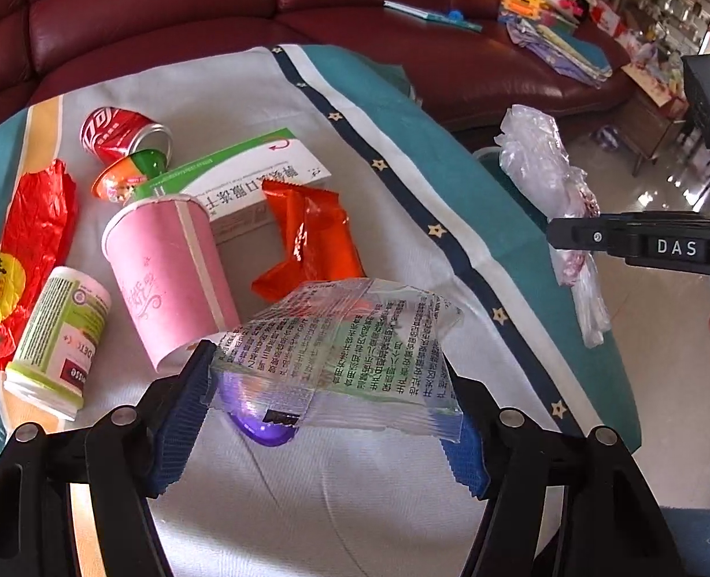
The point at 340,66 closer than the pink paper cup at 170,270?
no
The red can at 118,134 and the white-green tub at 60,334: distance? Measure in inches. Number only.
7
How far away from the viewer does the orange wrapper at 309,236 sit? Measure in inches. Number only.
9
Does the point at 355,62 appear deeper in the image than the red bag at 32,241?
yes
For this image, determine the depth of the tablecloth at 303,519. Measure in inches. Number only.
7
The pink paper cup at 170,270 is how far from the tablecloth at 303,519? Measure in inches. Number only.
6
